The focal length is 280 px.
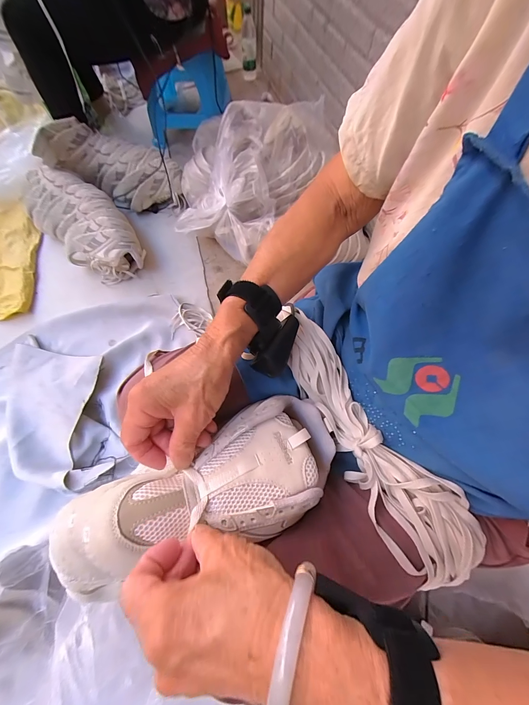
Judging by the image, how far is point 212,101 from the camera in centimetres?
107.2

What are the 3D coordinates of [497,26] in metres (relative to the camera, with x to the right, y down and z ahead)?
(0.123, -0.172, 0.147)

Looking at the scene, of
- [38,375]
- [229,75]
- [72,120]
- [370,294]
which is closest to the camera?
[370,294]

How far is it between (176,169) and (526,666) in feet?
4.030

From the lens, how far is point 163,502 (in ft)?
0.747

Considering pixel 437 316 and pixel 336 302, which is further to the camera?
pixel 336 302

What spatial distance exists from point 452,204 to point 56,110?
146.3 cm

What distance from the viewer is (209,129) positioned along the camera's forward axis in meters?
0.963

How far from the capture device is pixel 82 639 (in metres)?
0.340

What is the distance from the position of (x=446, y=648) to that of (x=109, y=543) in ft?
0.718

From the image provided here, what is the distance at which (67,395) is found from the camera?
2.258 feet

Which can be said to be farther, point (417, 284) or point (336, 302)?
point (336, 302)

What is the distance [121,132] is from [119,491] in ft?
4.804

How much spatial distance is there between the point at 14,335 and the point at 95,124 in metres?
0.919

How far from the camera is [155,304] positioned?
819 mm

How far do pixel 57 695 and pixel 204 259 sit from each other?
0.943m

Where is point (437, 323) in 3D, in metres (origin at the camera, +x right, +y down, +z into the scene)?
(0.134, -0.023, 0.217)

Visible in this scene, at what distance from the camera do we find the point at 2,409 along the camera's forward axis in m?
0.725

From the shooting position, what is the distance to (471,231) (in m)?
0.180

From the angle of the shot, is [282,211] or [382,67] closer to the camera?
[382,67]

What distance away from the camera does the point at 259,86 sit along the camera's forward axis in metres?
1.517

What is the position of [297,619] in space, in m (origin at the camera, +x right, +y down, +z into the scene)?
(0.016, 0.129, 0.136)

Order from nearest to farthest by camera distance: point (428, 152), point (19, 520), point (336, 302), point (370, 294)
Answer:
point (428, 152)
point (370, 294)
point (336, 302)
point (19, 520)
